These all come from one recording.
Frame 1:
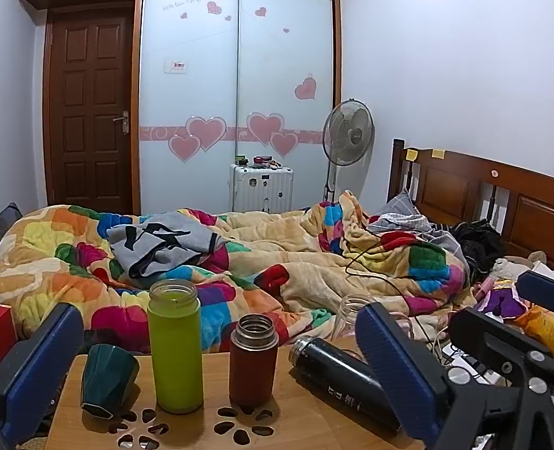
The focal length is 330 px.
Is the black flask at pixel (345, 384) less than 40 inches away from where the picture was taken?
Yep

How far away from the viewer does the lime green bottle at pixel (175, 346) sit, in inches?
13.5 inches, roughly.

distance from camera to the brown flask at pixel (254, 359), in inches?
Looks like 14.9 inches.

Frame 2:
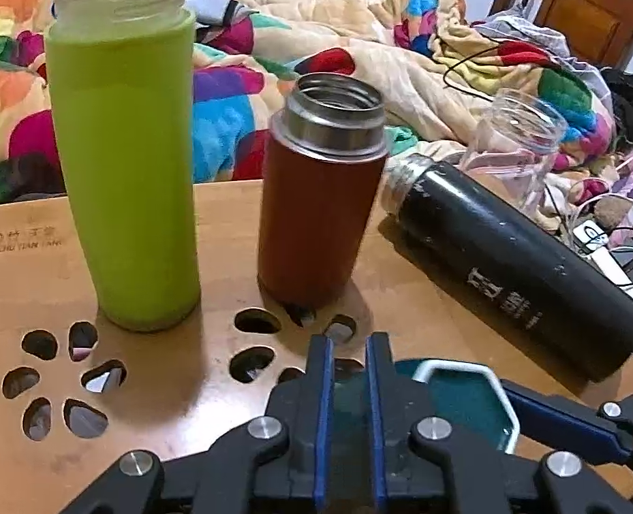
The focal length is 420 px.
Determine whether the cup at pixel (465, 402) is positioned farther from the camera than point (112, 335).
Nope

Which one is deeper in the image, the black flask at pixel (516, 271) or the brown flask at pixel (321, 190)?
My answer is the black flask.

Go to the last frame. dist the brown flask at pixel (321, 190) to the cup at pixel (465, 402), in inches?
They're about 4.5 inches apart.

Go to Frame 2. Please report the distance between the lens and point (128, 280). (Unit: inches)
Point (128, 280) sits about 7.7 inches away.

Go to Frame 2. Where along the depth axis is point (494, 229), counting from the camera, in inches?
About 10.1 inches from the camera.

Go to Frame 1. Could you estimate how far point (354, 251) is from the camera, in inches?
It's about 43.3 inches away.

